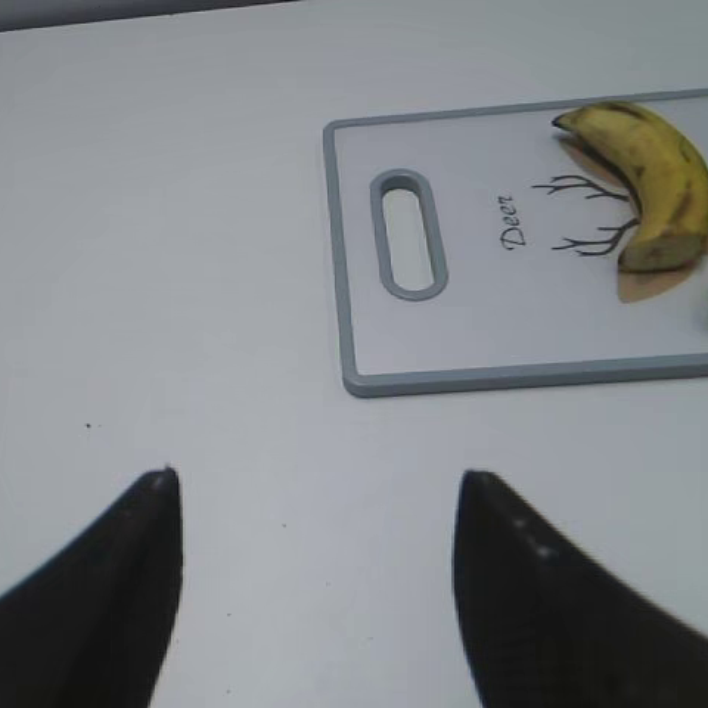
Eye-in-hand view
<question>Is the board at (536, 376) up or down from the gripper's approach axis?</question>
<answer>Down.</answer>
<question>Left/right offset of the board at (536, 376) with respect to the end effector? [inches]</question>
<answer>Right: 4.7 in.</answer>
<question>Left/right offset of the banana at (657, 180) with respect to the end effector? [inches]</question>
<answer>Right: 7.8 in.</answer>
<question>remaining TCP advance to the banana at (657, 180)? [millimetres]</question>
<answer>About 321 mm.</answer>
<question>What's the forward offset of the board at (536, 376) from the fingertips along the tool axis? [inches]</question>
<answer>About 9.7 in.</answer>
